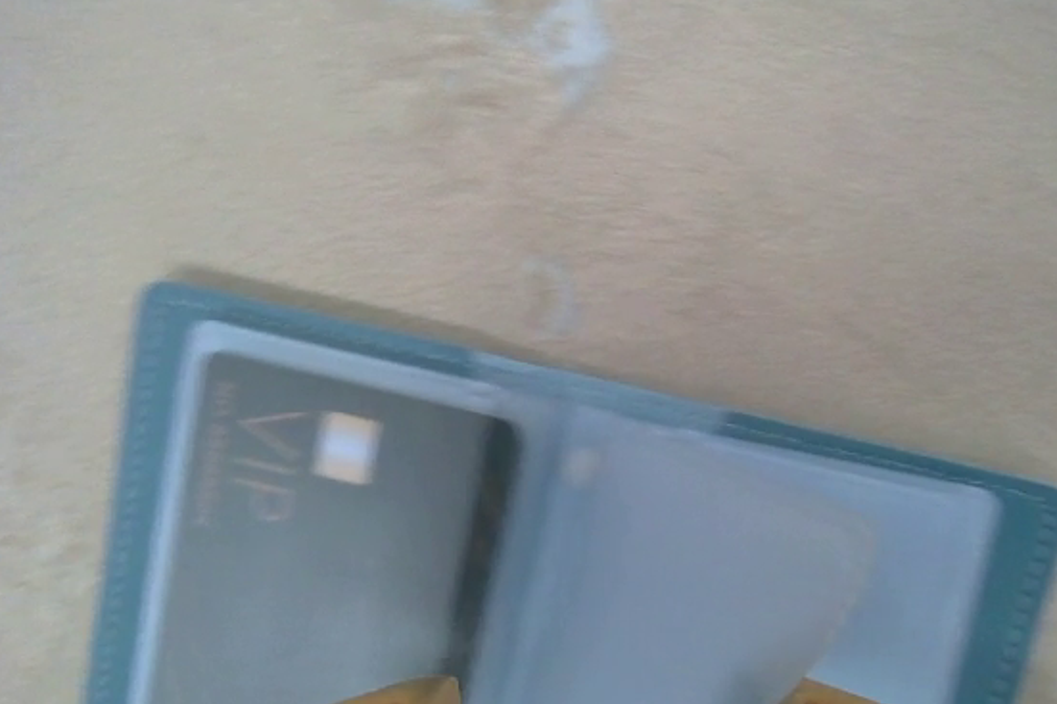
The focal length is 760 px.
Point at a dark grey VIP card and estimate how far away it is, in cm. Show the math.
Position in the image: (342, 511)
Edge pixels: (171, 551), (477, 612)
Size in pixels = √((477 - 171)² + (612 - 551)²) = 312 px
True size ≈ 5.7 cm
Depth = focal length × true size / size in pixels = 760 × 5.7 / 312 = 13.9 cm
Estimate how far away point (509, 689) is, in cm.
12.9
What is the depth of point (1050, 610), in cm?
12.8
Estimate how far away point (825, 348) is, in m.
0.126
